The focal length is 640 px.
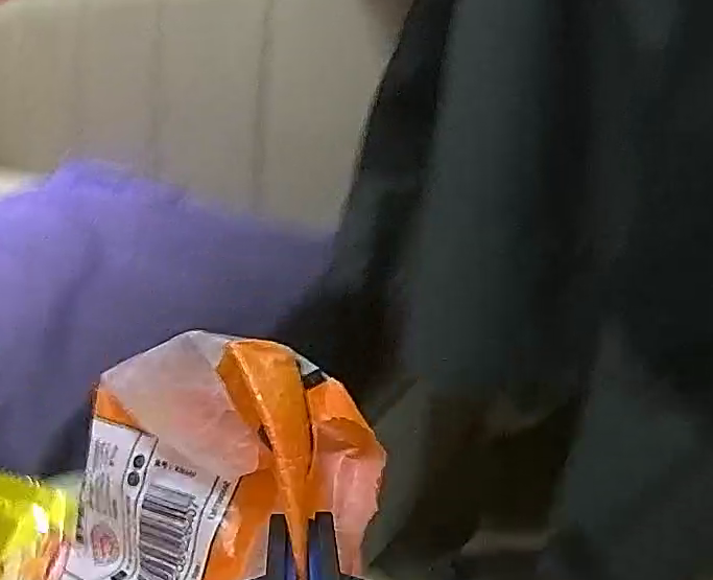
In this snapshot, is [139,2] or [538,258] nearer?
[538,258]

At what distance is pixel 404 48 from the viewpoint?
21.84 inches

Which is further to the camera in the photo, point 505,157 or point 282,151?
point 282,151

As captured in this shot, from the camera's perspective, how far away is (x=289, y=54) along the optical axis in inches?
28.02

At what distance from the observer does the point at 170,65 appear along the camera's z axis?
2.656ft

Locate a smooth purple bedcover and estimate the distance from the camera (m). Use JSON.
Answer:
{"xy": [1, 321], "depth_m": 0.519}

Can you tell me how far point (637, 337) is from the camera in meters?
0.361

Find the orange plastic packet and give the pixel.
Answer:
[262,425]

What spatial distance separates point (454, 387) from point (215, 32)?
0.545m

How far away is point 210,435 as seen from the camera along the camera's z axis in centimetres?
14.7

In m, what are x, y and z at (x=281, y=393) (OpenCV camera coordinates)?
(-0.016, 0.022, 0.134)

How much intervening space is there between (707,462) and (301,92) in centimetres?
57.0

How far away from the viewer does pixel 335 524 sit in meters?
0.119

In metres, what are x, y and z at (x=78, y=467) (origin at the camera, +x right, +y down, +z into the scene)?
(-0.179, 0.112, 0.378)

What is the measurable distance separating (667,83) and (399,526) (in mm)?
821

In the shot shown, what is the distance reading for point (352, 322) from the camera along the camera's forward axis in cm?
65.4

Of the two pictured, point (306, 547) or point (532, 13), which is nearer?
point (306, 547)

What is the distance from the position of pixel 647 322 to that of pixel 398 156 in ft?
0.957

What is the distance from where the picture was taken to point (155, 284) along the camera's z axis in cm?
58.8

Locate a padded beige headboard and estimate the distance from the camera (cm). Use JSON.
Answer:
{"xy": [147, 60], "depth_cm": 83.0}
